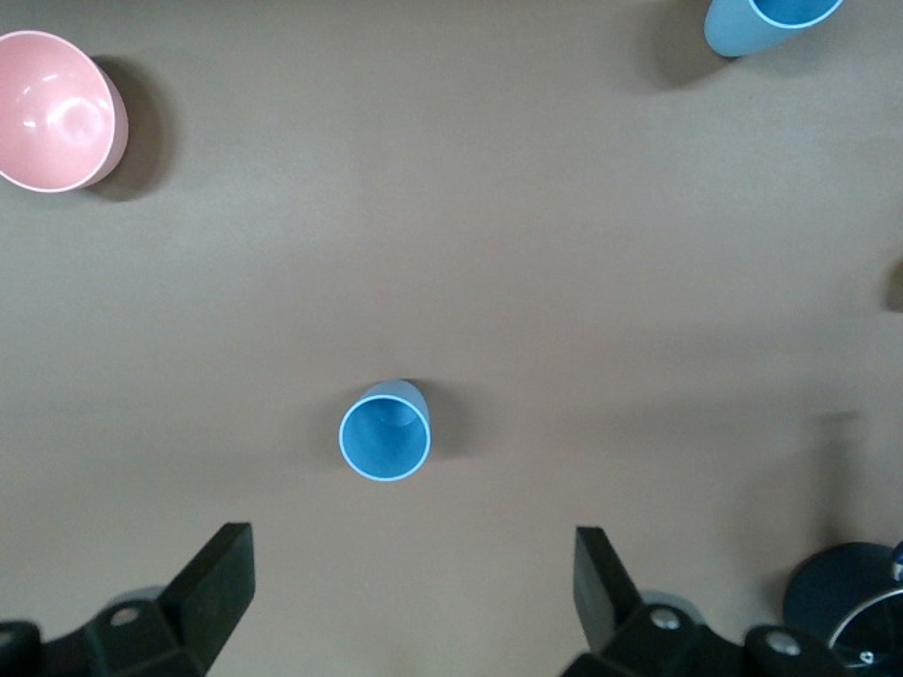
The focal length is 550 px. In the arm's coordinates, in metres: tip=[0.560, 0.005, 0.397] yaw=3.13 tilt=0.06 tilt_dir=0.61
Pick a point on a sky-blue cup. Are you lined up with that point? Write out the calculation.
Sky-blue cup: pixel (384, 430)
Spot straight below the gripper: (460, 339)
Offset right in the picture ≈ -0.077 m
Offset up in the picture ≈ -0.089 m
Picture right, in the arm's axes = (cos(yaw), sin(yaw)) = (cos(3.13), sin(3.13)) = (-1.000, 0.012)
Picture up, in the arm's axes = (-sin(yaw), cos(yaw)) = (-0.012, -1.000)
Move = offset right × picture right + offset up × picture up = -0.077 × (-1.000, 0.012) + (-0.089) × (-0.012, -1.000) = (0.078, 0.088) m
Target = tip + move = (0.560, 0.005) + (0.078, 0.088) = (0.638, 0.093) m
Distance to move = √(0.078² + 0.088²) = 0.118 m
Lined up (within 0.02 m)? 0.118 ≥ 0.02, so no
